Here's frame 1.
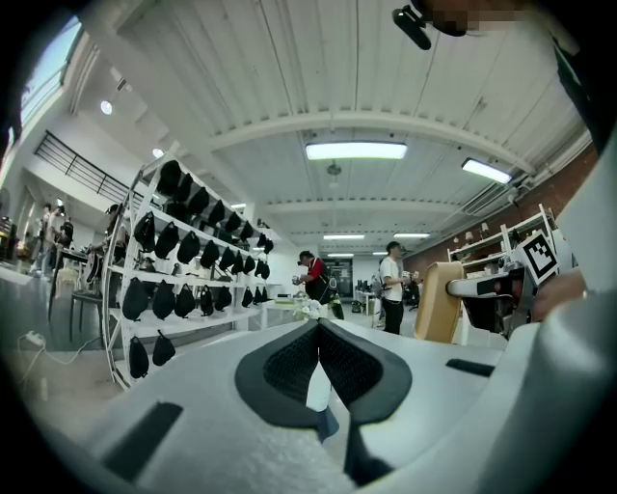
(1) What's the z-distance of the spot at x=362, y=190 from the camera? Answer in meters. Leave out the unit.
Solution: 2.72
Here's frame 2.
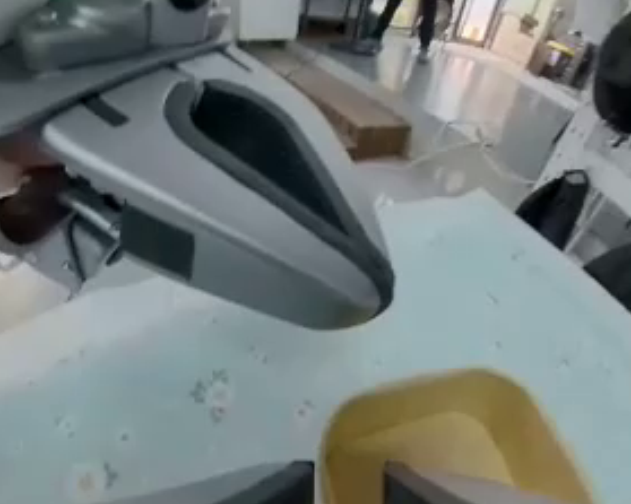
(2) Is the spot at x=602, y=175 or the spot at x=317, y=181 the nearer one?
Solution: spot at x=317, y=181
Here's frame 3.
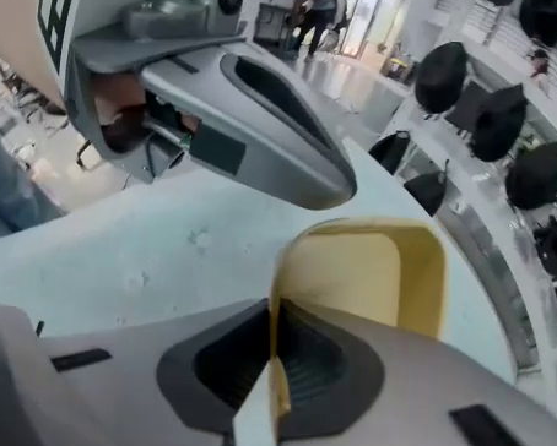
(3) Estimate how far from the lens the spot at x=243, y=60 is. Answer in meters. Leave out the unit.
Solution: 0.08
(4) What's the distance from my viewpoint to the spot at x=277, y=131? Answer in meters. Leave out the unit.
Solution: 0.07
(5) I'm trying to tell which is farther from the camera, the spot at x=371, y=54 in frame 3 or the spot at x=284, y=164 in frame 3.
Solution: spot at x=371, y=54 in frame 3
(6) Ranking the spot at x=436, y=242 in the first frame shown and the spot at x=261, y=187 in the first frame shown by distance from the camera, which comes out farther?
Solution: spot at x=436, y=242 in the first frame shown
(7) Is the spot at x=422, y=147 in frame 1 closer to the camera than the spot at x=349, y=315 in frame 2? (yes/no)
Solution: No
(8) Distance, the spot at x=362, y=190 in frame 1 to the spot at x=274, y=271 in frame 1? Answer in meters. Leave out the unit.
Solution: 4.22
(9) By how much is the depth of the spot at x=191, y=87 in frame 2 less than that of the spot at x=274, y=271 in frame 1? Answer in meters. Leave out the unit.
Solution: 5.35
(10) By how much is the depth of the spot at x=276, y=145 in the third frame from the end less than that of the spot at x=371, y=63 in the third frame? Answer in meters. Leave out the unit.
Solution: 1.79
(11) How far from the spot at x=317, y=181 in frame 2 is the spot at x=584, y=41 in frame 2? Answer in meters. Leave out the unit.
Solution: 6.86
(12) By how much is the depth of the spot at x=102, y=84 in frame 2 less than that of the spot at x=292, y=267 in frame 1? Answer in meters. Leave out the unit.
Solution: 5.33
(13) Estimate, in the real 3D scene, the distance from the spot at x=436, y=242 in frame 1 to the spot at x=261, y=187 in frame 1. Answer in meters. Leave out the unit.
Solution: 6.12
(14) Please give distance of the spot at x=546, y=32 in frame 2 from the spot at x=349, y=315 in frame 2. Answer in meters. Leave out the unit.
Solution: 6.54
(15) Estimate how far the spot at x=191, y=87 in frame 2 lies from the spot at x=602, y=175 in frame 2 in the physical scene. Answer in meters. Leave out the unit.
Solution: 0.75
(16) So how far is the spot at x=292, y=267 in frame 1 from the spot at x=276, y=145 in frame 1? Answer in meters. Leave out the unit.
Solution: 4.30
